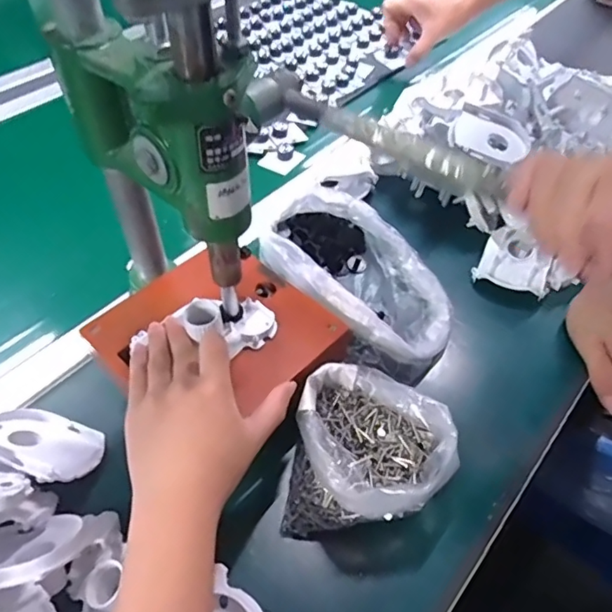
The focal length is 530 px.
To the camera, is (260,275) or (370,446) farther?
(260,275)

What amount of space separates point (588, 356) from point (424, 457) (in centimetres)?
20.1

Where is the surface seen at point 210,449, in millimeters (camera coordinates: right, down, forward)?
(-58, 86, 317)

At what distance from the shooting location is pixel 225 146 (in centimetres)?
28.3

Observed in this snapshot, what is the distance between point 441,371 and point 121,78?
34.2 centimetres

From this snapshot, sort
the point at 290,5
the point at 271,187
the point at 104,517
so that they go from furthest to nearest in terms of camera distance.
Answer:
1. the point at 290,5
2. the point at 271,187
3. the point at 104,517

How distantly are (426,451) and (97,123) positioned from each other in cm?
31.8

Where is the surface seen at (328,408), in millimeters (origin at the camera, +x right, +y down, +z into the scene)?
(17, 78, 402)

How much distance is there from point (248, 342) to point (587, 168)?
0.25 m

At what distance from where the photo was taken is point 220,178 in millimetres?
299

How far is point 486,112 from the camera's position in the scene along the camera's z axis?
0.56m

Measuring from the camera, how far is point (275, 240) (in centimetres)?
51.3

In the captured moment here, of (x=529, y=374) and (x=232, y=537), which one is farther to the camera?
(x=529, y=374)

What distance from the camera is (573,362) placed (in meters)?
0.47

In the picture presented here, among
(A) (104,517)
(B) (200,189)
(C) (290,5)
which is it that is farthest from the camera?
(C) (290,5)

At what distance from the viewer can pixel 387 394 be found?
0.39 meters

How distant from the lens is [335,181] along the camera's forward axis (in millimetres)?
602

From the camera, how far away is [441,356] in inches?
18.70

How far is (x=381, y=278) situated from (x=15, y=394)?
349mm

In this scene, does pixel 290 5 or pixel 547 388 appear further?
pixel 290 5

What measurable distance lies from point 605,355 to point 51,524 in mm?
460

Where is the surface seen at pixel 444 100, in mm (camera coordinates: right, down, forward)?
(157, -233, 597)

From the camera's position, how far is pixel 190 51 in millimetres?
254
